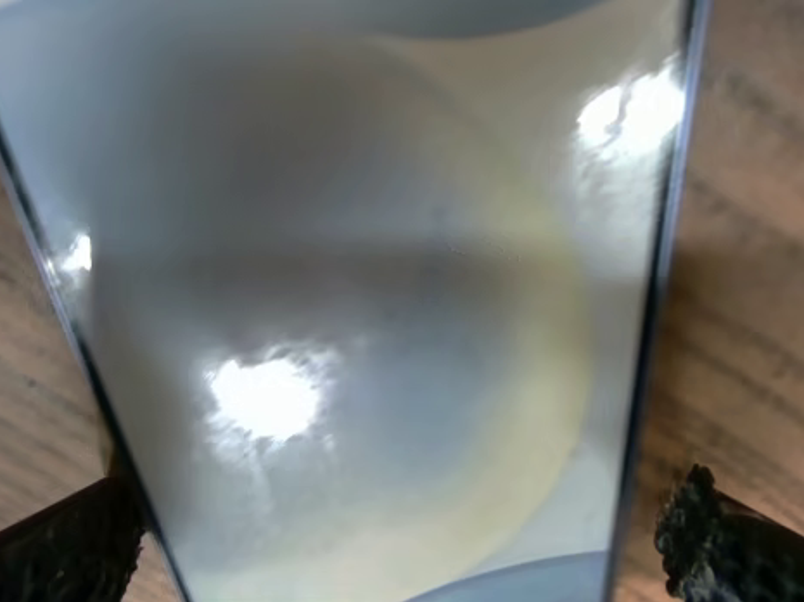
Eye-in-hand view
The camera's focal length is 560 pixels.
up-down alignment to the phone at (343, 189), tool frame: up 2 inches
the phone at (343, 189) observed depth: 3 inches
